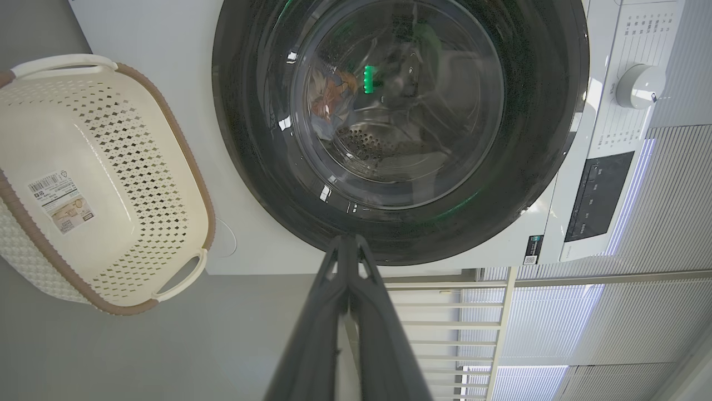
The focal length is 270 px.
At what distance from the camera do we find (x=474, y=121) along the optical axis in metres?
0.382

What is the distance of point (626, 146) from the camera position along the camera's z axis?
0.370 m

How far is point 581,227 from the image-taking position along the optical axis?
1.435 ft

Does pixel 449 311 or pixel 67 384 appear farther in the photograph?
pixel 449 311

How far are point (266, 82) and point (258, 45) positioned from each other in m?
0.044

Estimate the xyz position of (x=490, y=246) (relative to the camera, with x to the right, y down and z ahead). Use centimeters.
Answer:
(23.1, 8.8, 45.7)

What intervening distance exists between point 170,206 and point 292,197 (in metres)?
0.220

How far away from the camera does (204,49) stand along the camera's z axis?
363 mm

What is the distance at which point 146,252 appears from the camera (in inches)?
16.85

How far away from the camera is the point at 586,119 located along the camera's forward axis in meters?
0.350

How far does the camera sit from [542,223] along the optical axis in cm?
43.3

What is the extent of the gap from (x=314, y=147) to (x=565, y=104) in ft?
1.115

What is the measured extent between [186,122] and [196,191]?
0.111 metres

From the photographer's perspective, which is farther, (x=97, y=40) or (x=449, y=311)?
(x=449, y=311)

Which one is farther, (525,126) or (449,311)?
(449,311)

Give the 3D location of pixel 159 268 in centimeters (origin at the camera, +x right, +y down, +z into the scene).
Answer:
(-29.1, 10.9, 39.6)

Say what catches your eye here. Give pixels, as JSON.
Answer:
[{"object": "clothes", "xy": [329, 99]}]

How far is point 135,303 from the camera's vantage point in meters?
0.328
